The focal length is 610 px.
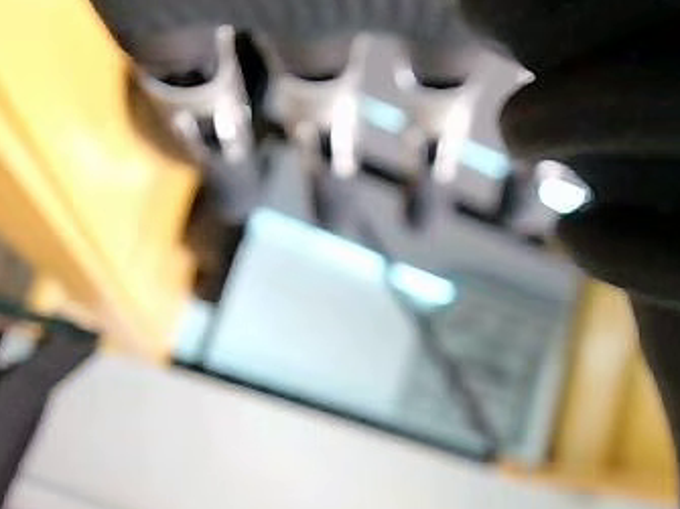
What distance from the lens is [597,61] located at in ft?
0.20

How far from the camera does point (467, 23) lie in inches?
3.03

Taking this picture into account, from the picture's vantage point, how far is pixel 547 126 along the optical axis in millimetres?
65

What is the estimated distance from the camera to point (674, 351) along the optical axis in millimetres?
73

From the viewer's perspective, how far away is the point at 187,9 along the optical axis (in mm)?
95

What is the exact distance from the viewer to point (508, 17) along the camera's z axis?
0.07 m

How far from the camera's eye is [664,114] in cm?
5.4

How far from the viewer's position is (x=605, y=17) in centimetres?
6.1
